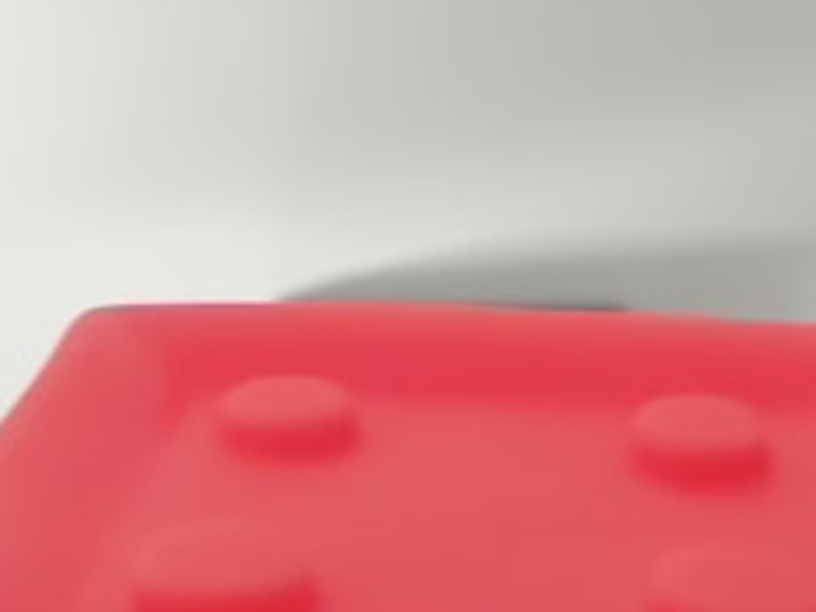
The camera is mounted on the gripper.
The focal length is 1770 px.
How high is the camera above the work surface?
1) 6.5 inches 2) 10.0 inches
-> 2) 10.0 inches
